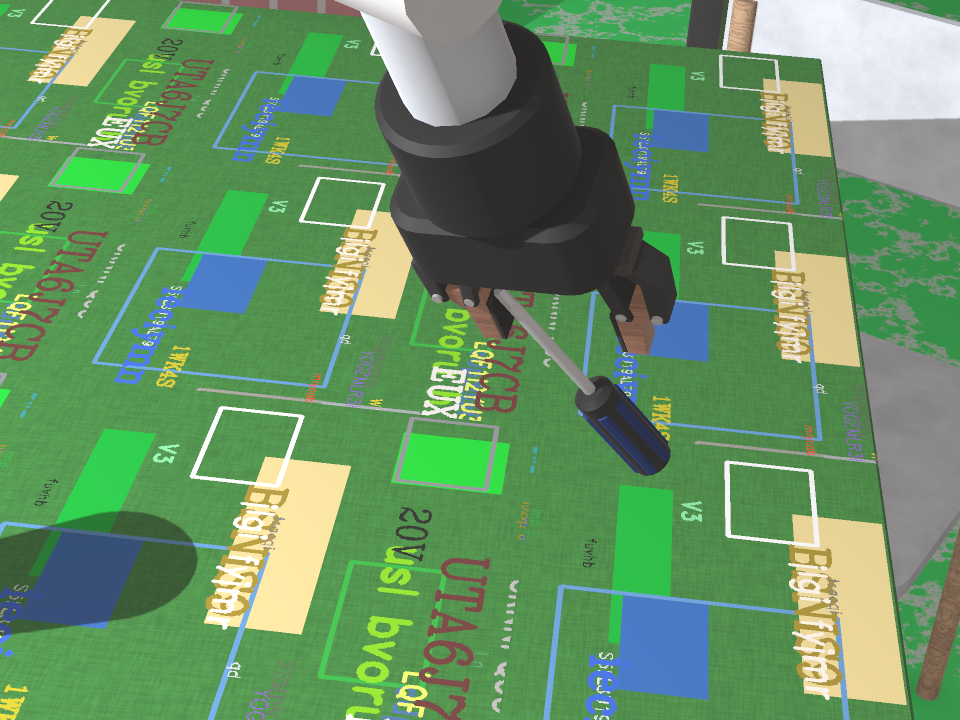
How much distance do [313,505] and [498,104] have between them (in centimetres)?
43.4

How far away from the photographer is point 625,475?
99.7cm

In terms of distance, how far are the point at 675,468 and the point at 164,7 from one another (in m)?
0.798

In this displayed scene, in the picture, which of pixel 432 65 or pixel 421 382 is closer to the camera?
pixel 432 65

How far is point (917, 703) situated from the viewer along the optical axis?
2084mm

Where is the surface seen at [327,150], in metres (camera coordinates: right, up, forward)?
(-0.122, 0.168, 1.333)

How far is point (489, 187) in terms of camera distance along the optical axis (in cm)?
58.4

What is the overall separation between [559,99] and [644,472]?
244mm

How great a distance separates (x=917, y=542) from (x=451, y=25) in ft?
3.981

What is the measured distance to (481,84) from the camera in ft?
1.847

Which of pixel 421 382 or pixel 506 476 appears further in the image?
pixel 421 382

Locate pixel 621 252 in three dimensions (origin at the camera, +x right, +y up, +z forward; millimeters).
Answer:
(54, 41, 635)

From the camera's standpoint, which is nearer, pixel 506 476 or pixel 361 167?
pixel 506 476

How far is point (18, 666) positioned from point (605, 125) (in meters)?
0.739

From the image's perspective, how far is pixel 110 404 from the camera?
1031 mm

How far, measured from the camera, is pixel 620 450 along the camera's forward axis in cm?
76.8

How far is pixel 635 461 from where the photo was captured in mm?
772

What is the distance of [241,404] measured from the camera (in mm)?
1038

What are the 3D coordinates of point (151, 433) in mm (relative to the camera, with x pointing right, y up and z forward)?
(-199, -44, 1009)

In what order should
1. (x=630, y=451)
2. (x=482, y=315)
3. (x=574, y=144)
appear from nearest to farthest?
(x=574, y=144)
(x=482, y=315)
(x=630, y=451)

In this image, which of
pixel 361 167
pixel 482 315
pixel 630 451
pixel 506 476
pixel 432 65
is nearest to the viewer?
pixel 432 65

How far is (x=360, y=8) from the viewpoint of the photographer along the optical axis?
1.732ft

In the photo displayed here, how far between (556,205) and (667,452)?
203 millimetres
